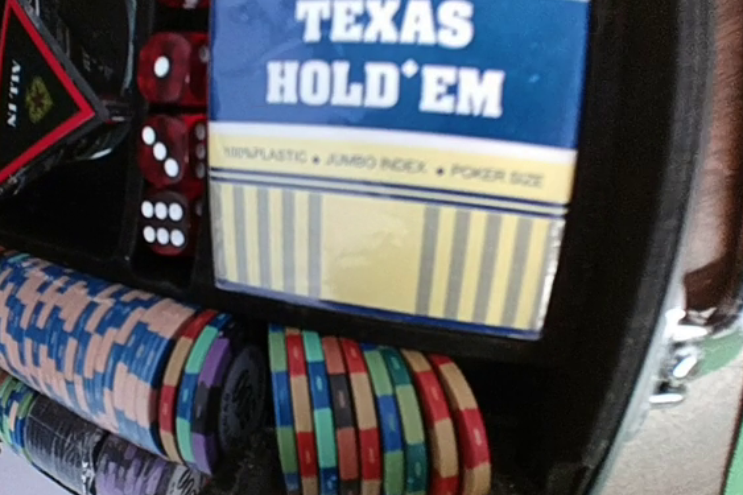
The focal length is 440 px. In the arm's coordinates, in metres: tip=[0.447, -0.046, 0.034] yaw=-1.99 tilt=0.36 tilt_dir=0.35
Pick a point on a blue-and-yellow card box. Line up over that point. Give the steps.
Blue-and-yellow card box: at (393, 107)
Going straight down, the gripper lands at: (370, 449)
Offset right in the picture ≈ 0.008 m
Offset up in the picture ≈ 0.074 m
Picture right, in the arm's axes = (cos(yaw), sin(yaw)) = (cos(-1.99), sin(-1.99)) = (-0.407, -0.913)
Picture up, in the arm's axes = (-sin(yaw), cos(yaw)) = (0.913, -0.407)
Move = offset right × picture right + offset up × picture up = 0.008 × (-0.407, -0.913) + 0.074 × (0.913, -0.407) = (0.064, -0.037) m
Goal = tip + move = (0.447, -0.046) + (0.064, -0.037) = (0.511, -0.083) m
Distance to move = √(0.064² + (-0.037)²) = 0.074 m
Lined up before moving (within 0.02 m)? 0.074 ≥ 0.02, so no
